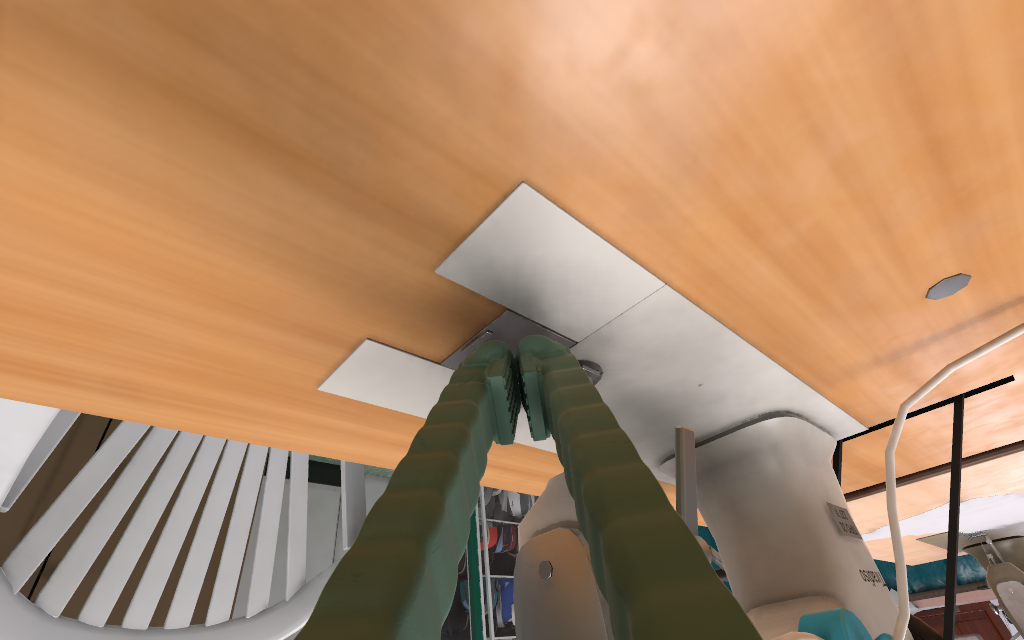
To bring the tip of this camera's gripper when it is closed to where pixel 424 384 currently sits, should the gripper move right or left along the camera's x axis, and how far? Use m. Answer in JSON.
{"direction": "left", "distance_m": 0.056}

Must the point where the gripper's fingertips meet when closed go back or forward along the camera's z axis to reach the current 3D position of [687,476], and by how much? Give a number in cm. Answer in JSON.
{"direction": "back", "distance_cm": 2.8}

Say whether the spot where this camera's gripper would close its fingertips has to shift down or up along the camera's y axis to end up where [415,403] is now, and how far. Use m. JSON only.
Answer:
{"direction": "down", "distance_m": 0.023}

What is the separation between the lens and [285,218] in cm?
17.7

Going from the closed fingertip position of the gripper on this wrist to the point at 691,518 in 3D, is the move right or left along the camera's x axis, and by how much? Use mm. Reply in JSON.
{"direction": "right", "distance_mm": 74}

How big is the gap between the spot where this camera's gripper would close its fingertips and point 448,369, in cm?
5.4

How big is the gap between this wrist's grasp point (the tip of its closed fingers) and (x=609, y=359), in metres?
0.074

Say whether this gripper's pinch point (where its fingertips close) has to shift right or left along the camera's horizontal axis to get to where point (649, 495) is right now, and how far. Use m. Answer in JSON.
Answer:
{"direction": "right", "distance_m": 0.028}

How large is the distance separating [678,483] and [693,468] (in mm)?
12

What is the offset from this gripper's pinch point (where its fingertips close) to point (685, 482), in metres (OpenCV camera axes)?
(0.072, 0.041, -0.030)

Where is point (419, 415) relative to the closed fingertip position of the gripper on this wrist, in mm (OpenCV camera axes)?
(-65, 33, 76)

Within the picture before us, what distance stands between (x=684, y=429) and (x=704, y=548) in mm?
49

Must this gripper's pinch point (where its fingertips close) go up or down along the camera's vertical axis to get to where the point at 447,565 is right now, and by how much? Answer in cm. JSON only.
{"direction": "down", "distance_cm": 2.9}

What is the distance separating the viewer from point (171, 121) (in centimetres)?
14.4

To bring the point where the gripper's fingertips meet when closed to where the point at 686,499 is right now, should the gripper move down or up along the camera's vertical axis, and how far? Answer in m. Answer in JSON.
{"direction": "down", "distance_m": 0.047}

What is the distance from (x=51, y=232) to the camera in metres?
0.170

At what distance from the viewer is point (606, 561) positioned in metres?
0.091

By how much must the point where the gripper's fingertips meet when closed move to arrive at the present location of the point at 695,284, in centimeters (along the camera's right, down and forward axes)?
(9.0, -4.8, 0.4)

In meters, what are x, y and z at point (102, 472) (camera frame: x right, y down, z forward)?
(-0.565, 0.210, 0.639)
